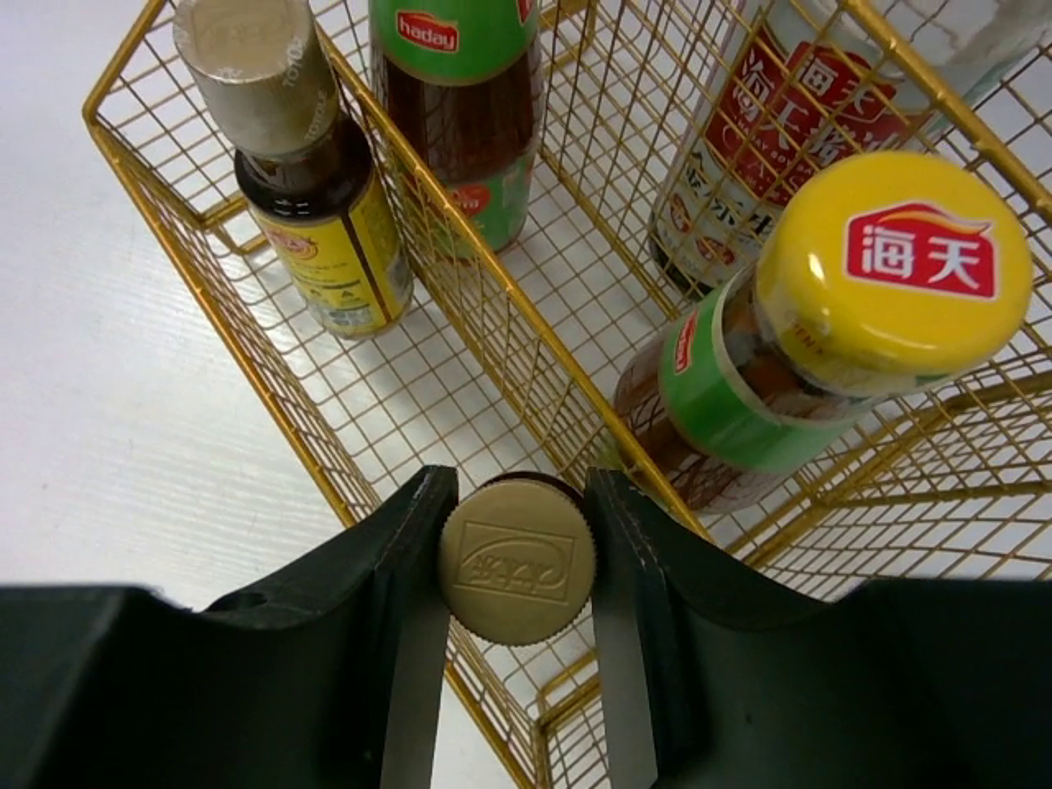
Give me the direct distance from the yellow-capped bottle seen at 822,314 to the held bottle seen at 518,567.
~2.3 in
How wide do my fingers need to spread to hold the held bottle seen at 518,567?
1.0 in or so.
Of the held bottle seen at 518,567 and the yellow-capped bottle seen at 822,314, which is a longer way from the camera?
The held bottle, by depth.
